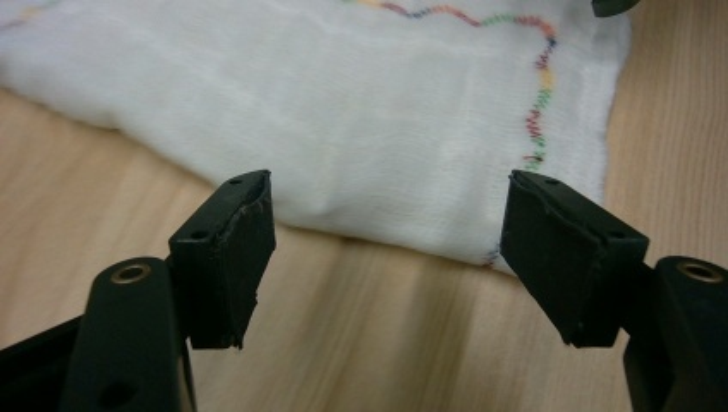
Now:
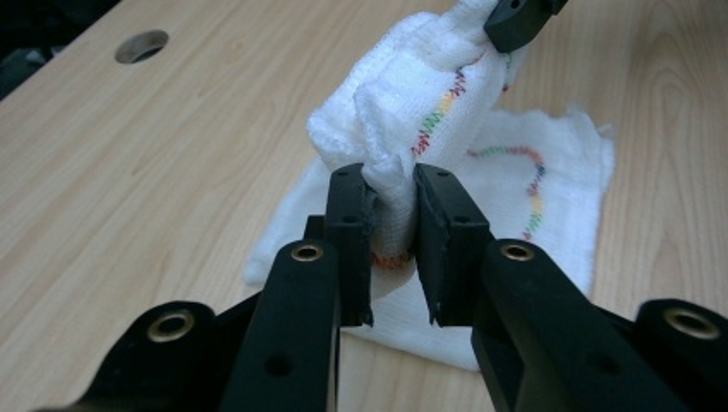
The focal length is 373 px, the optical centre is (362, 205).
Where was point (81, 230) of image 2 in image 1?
out of view
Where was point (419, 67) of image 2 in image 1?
out of view
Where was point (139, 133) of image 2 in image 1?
out of view
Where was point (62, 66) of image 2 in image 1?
out of view
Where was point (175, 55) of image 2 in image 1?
out of view
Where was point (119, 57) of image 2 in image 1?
out of view
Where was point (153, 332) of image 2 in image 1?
on the gripper
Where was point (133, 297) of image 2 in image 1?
out of view
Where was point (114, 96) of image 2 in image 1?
out of view
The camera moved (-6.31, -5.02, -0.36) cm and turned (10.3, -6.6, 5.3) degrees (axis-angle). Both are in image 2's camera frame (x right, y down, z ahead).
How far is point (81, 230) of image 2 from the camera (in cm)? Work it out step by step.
Same point in image 1: out of view, so can't triangulate
Depth: about 22.0 cm
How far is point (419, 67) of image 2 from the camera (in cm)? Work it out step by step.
Same point in image 1: out of view, so can't triangulate
Depth: about 11.4 cm
